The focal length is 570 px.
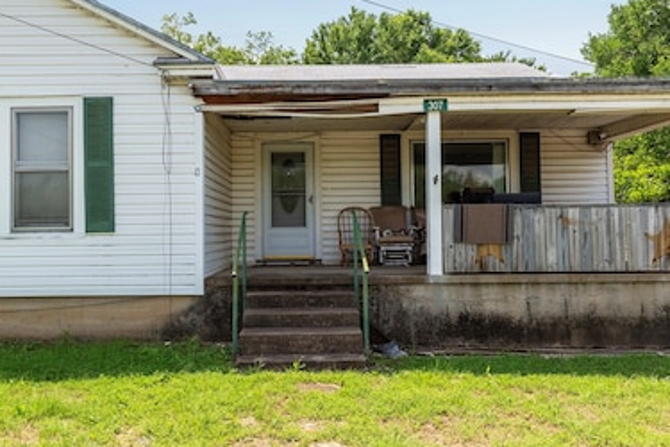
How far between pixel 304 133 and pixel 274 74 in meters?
1.10

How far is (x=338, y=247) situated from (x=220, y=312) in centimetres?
286

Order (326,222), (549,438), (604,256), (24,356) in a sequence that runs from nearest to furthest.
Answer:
(549,438) < (24,356) < (604,256) < (326,222)

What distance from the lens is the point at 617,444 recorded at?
3939 millimetres

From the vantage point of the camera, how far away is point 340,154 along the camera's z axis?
363 inches

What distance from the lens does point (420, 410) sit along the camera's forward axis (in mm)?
4419

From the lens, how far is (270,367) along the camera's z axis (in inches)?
219

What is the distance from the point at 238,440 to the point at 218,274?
369 cm

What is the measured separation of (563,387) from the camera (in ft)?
16.9

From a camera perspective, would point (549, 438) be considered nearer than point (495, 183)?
Yes

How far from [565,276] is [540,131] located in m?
3.42

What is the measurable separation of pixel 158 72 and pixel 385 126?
3.62 m

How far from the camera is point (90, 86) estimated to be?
652cm

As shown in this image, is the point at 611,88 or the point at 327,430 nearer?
the point at 327,430

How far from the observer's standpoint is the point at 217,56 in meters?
26.5

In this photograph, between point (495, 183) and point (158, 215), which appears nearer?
point (158, 215)

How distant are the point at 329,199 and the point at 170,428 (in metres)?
5.65

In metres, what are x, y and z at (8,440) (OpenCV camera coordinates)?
(-2.19, 1.45, 3.72)

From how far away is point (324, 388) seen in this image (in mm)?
4942

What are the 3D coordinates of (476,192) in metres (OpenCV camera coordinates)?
(2.07, -0.47, 8.53)

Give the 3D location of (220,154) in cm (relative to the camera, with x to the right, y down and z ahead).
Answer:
(-167, -101, 818)

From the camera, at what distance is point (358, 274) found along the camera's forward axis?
22.4 ft

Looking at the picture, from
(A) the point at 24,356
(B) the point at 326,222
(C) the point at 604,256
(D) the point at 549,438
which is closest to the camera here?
(D) the point at 549,438
